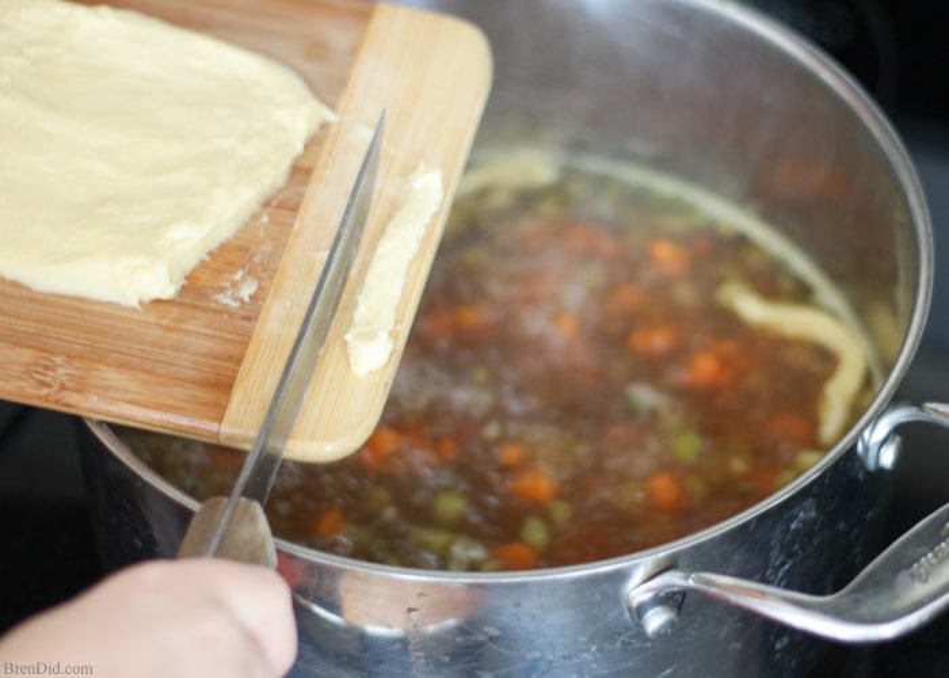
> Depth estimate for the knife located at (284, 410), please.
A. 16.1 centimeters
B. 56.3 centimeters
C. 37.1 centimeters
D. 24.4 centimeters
B
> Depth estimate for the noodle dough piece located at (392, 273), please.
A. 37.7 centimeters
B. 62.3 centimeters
B
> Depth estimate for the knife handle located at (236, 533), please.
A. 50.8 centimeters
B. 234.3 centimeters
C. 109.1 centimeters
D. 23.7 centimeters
A
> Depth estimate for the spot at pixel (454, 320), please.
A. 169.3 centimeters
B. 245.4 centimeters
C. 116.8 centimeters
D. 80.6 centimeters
D
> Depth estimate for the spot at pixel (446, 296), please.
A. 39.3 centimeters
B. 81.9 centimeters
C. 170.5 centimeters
B
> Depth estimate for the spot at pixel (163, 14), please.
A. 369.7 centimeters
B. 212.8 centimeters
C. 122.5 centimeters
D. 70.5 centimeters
D
